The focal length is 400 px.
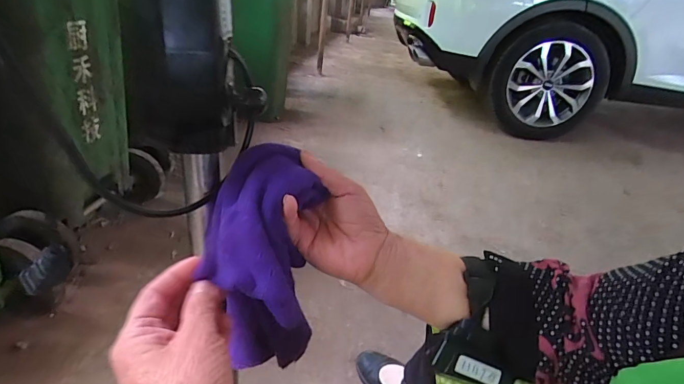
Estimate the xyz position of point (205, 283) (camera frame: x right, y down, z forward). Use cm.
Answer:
(-10.0, 6.7, 30.2)

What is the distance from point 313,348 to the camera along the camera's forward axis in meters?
0.97

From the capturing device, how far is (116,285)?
3.652 ft

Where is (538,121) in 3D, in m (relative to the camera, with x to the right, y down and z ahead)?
(1.257, -0.448, 2.508)

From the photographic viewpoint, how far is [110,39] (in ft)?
3.51

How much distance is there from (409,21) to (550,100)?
3.446 feet

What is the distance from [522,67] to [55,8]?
7.240ft

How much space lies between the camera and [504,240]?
1.62m

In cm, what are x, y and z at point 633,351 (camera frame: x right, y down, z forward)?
(21.1, 11.5, 28.4)

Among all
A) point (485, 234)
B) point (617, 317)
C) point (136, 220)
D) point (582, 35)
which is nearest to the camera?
point (617, 317)

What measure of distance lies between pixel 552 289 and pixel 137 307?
1.076 feet

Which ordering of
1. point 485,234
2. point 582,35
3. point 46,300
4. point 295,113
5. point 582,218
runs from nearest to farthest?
point 46,300 → point 485,234 → point 582,218 → point 582,35 → point 295,113

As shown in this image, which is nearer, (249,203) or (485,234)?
(249,203)

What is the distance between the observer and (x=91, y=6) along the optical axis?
986 millimetres

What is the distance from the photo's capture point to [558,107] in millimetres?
2454

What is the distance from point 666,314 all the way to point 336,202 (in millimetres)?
251

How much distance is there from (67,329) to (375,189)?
1164mm

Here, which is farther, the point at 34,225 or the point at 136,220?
the point at 136,220

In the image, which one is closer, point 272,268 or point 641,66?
point 272,268

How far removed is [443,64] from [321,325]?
2.10 m

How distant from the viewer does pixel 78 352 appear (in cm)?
92.9

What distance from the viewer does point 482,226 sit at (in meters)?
1.66

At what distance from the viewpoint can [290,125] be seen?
8.165 ft
